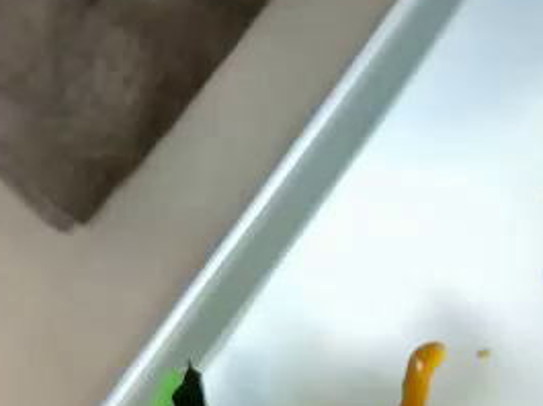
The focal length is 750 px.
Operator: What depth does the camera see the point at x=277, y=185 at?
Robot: The point at x=277, y=185 lies at roughly 22.1 centimetres from the camera.
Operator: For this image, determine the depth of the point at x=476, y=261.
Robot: From where the picture was taken, the point at x=476, y=261 is about 24.5 centimetres away.
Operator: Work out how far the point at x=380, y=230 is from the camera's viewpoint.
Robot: From the lens, the point at x=380, y=230 is about 24.6 centimetres away.
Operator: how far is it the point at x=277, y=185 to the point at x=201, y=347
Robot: The point at x=201, y=347 lies at a distance from the point at x=277, y=185 of about 5.9 centimetres.
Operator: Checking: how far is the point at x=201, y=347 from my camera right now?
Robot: In this image, the depth of the point at x=201, y=347 is roughly 23.6 centimetres.
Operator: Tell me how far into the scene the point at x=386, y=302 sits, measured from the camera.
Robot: The camera sees the point at x=386, y=302 at a depth of 24.4 centimetres.
